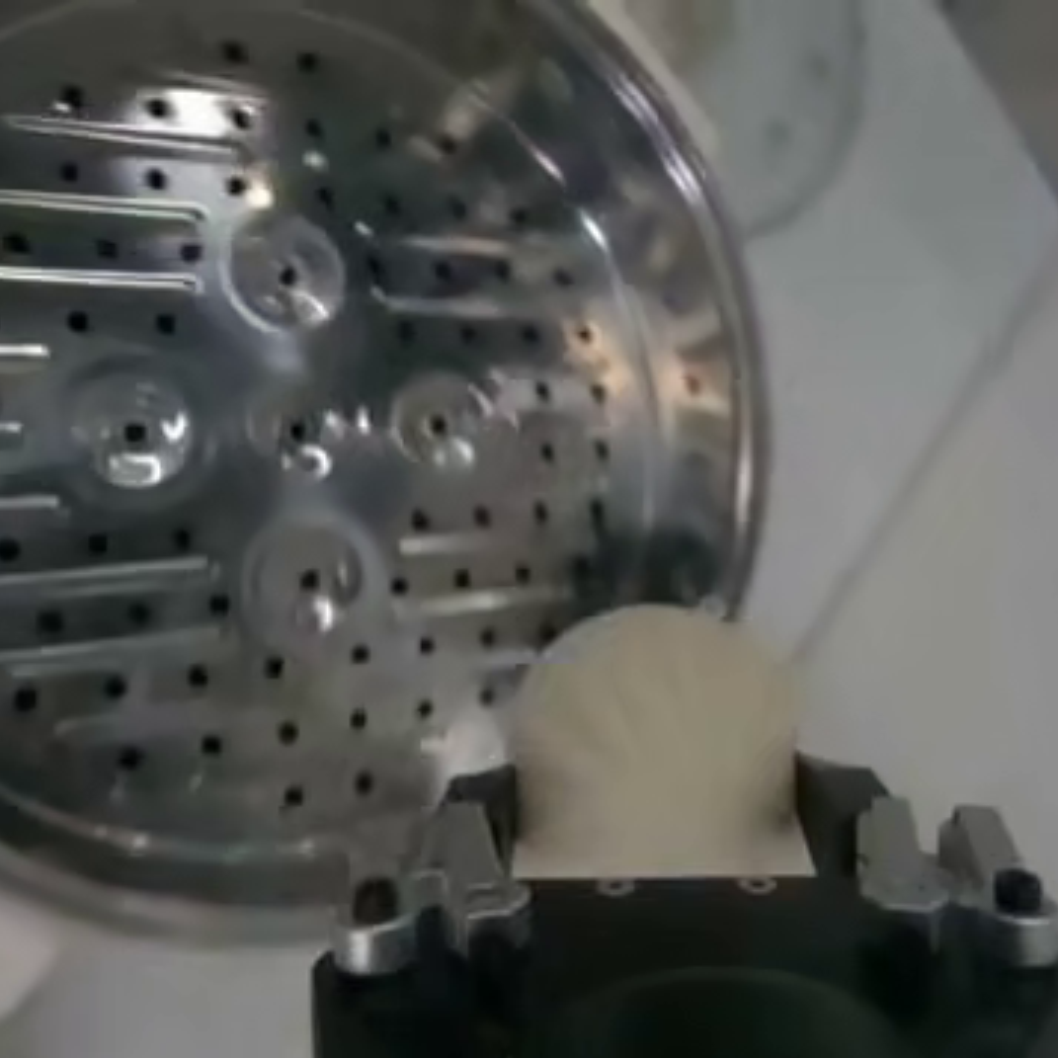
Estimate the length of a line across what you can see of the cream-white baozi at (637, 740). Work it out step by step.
Real size ~ 6.6 cm
Endpoints: (508, 740), (795, 740)
Size in pixels = 795 - 508 = 287 px
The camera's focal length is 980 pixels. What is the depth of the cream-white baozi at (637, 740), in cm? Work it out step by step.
Distance = focal length * real size / size in pixels = 980 * 6.6 / 287 = 22.5 cm
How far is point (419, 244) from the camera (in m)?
0.352
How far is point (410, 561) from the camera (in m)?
0.348
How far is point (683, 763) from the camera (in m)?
0.217
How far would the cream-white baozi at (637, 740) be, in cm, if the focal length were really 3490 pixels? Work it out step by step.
Distance = focal length * real size / size in pixels = 3490 * 6.6 / 287 = 80.3 cm
